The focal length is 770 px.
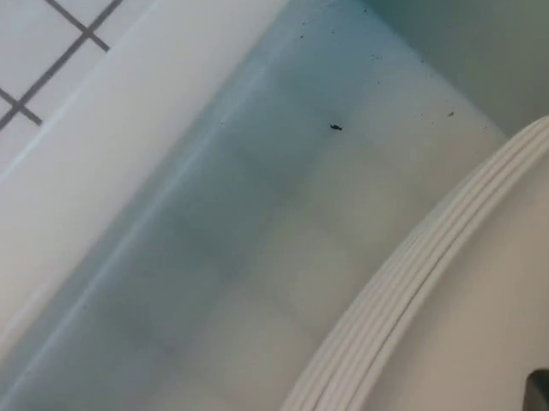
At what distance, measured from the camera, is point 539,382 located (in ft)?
0.36

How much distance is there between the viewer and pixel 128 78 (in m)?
0.14

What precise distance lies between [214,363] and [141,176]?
0.480 ft

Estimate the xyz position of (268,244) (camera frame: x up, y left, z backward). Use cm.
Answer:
(-1.5, 0.2, -28.9)

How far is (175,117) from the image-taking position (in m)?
0.14

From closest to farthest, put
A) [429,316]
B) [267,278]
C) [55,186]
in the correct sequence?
1. [55,186]
2. [429,316]
3. [267,278]

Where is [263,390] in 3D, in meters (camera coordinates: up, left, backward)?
(-0.066, 0.004, -0.275)

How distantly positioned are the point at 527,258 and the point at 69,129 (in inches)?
6.52

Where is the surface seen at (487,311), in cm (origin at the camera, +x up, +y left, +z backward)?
(-3.3, -6.7, -23.9)

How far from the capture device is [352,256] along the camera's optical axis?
0.30 metres

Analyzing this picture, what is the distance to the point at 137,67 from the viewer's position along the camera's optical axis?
0.460 ft

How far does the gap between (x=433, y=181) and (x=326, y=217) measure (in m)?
0.06

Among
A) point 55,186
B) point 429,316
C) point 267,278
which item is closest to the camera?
point 55,186

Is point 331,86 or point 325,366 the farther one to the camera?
point 331,86

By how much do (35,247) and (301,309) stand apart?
0.563ft

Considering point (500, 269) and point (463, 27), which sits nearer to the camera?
point (500, 269)

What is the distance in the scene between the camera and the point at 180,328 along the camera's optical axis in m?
0.27

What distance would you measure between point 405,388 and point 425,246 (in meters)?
0.05

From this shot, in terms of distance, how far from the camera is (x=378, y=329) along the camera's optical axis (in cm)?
23.9

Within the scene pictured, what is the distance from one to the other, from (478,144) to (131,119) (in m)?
0.23

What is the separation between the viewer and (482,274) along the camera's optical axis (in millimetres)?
238

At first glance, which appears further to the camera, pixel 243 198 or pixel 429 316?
pixel 243 198

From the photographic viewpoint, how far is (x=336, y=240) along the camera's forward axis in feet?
0.99
